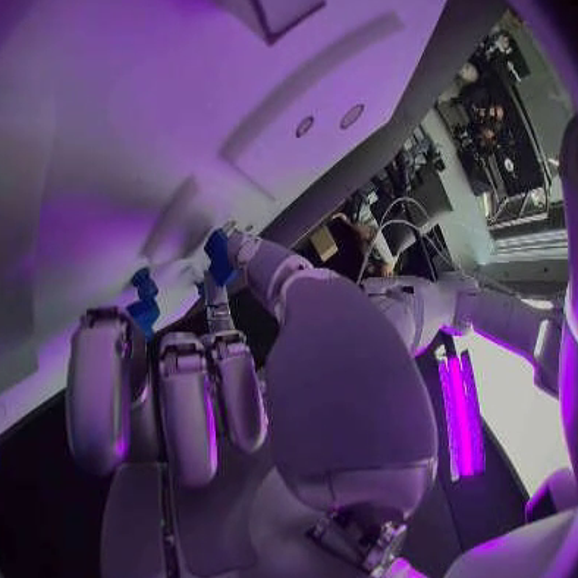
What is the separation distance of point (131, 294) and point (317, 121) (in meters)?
0.158

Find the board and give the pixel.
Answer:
[144, 109]

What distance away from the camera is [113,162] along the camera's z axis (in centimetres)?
4.4

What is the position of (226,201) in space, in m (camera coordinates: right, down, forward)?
(-0.041, -0.047, 0.125)

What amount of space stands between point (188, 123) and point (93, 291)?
8.9cm

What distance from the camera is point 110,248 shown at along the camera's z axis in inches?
2.79

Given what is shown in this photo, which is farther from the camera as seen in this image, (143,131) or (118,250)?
(118,250)

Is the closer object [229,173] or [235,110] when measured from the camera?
[235,110]

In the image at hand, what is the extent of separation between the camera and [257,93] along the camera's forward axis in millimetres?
69

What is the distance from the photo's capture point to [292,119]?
90 millimetres

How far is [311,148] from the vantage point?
0.135 meters

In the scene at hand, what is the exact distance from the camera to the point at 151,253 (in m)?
0.098

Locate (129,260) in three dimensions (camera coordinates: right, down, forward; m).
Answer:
(-0.090, -0.015, 0.091)

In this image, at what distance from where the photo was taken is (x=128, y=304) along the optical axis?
124 millimetres

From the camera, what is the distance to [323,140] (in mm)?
133

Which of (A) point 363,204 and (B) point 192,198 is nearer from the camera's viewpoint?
(B) point 192,198

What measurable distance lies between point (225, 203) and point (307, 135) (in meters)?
0.064

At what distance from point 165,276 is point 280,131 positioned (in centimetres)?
12.6
